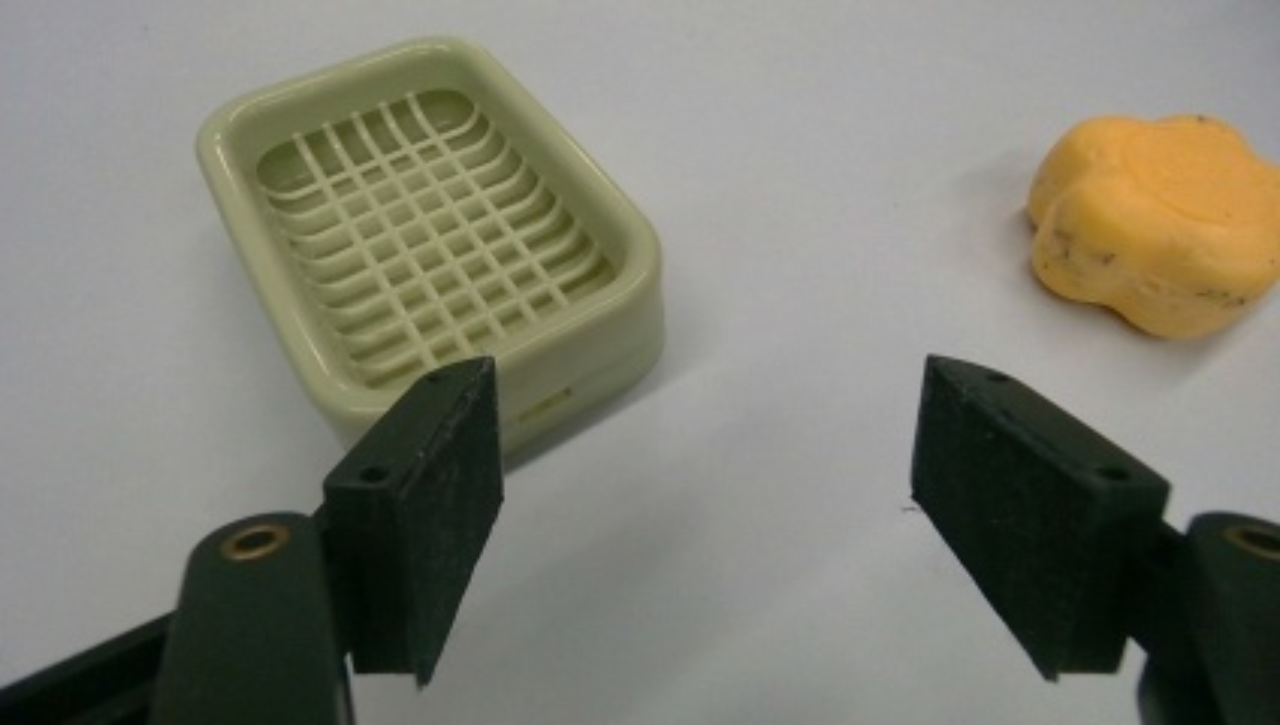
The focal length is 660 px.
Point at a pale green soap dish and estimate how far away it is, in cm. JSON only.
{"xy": [430, 228], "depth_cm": 17.4}
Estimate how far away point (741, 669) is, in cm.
13.2
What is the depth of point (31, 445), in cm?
15.6
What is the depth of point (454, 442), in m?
0.080
